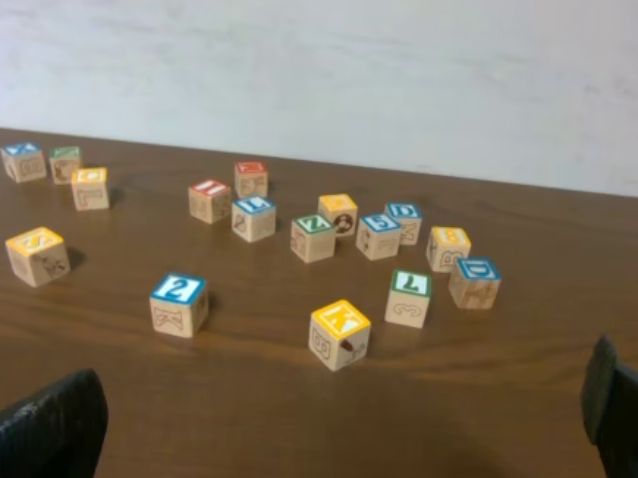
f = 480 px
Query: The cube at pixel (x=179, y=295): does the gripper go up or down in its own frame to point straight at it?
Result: In the gripper frame, pointing straight at the cube at pixel (x=179, y=295) requires the gripper to move down.
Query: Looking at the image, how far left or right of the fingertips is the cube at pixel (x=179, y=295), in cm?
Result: Maybe 11.0 cm left.
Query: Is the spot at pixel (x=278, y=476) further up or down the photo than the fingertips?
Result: The spot at pixel (x=278, y=476) is further down in the photo.
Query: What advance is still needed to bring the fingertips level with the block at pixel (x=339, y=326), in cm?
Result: The block at pixel (x=339, y=326): 19.0 cm.
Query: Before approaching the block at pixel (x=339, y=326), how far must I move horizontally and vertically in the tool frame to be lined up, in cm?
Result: Move the gripper 0.2 cm left and 11.3 cm down.
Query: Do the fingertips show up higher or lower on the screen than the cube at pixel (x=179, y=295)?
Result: In the image, the fingertips appear lower than the cube at pixel (x=179, y=295).
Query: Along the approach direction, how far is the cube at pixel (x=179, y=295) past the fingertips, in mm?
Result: 205 mm ahead.
